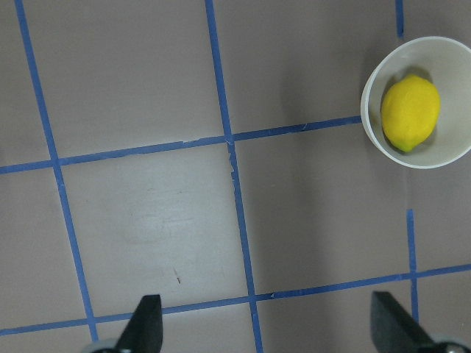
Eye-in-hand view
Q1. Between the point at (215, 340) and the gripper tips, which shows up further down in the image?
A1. The point at (215, 340)

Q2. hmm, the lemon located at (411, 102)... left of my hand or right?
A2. Right

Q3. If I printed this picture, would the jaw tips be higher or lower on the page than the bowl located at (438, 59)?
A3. Lower

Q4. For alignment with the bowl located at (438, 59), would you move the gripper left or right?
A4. Right

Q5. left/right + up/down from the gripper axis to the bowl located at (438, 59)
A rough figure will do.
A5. 23 cm to the right, then 17 cm up

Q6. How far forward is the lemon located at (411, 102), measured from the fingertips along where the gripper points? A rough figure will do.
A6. 26 cm

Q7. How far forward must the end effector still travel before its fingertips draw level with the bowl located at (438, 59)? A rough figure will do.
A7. 28 cm

